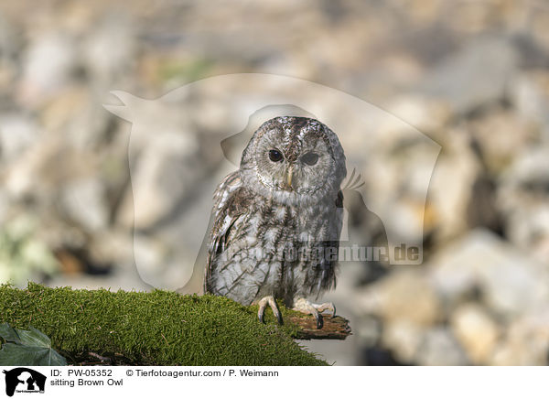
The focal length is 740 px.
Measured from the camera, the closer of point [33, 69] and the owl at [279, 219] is the owl at [279, 219].
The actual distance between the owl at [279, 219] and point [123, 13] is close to 57.0 centimeters.
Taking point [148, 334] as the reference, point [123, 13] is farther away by 39.5 centimeters.
